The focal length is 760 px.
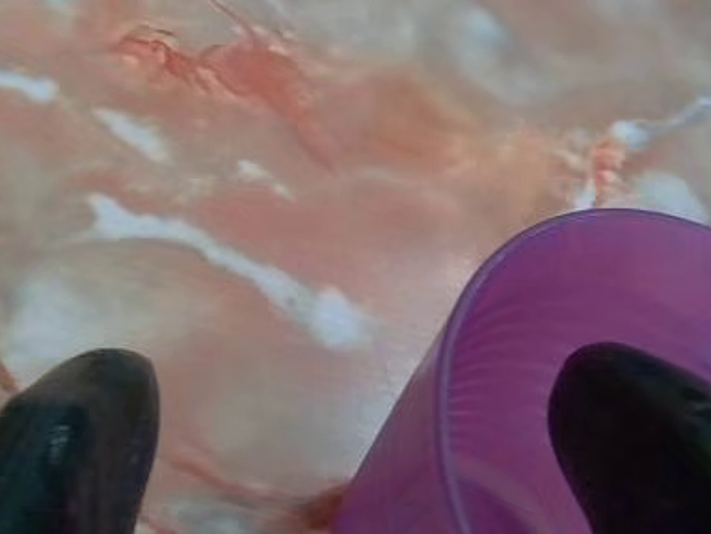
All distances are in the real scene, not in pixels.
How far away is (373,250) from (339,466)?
0.061 m

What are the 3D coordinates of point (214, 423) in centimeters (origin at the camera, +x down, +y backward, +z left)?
(3.4, -15.8, 3.0)

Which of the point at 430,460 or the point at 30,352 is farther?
the point at 30,352

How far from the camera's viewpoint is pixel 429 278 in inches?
7.82

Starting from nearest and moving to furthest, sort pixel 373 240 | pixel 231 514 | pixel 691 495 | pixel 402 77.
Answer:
pixel 691 495 → pixel 231 514 → pixel 373 240 → pixel 402 77

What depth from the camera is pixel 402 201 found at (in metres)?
0.211

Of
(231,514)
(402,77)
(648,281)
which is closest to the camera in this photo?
(648,281)

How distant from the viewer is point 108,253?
17.3 cm

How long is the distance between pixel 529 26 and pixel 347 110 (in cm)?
9.1

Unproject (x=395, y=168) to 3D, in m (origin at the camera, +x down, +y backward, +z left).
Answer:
(-0.028, -0.218, -0.011)

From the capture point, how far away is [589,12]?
29.4 cm

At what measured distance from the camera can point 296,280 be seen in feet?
0.608

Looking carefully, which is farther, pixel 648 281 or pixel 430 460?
pixel 648 281

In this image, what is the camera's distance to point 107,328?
162mm

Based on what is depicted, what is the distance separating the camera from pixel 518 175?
9.12 inches

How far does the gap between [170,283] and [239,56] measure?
0.273 ft

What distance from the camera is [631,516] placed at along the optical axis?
84 millimetres

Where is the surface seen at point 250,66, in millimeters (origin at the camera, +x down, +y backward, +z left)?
(-59, -223, 31)

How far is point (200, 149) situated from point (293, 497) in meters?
0.096

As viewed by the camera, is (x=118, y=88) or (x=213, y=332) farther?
(x=118, y=88)

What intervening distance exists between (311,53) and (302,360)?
0.107m

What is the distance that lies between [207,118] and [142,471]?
0.131 metres

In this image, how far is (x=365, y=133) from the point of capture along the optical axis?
222mm
